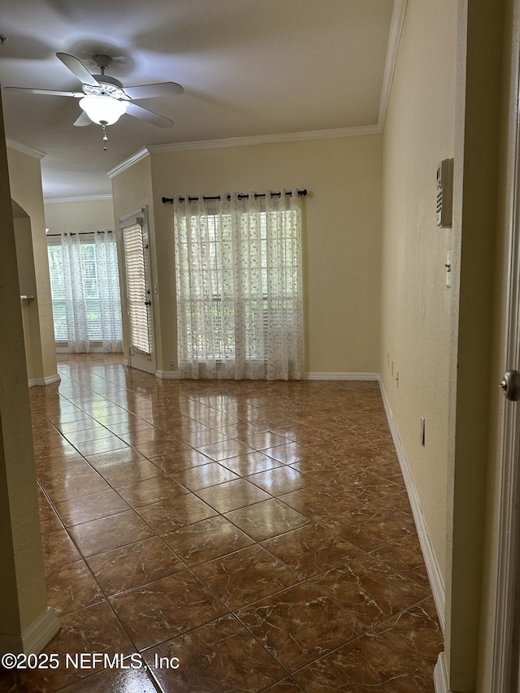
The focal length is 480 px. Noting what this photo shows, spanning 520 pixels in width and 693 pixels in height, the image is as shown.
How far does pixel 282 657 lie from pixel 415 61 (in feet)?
8.62

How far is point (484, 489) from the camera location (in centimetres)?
117

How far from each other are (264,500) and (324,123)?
4027mm

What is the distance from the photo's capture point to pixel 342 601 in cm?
175

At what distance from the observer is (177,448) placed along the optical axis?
351 centimetres

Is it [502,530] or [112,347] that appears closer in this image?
[502,530]

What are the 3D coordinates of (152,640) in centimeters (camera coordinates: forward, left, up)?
(160, 36, -97)

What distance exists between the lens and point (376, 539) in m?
2.17

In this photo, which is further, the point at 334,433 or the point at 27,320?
the point at 27,320

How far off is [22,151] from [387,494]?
17.6 ft

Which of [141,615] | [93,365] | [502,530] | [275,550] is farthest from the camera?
[93,365]

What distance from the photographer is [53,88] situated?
13.1 feet

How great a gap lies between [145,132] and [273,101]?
4.95ft

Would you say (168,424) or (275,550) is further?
(168,424)

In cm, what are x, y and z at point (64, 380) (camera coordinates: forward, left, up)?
(632, 255, -45)

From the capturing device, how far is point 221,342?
5.79 metres

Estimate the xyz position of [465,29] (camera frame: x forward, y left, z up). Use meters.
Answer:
(1.08, -0.46, 0.71)

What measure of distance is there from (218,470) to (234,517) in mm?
649

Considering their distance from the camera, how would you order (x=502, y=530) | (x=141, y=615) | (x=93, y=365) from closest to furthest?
(x=502, y=530) → (x=141, y=615) → (x=93, y=365)

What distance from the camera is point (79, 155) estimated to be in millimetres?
5867

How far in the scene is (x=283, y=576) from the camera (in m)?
1.92

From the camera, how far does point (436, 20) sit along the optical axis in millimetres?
1781

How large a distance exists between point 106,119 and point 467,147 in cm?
312
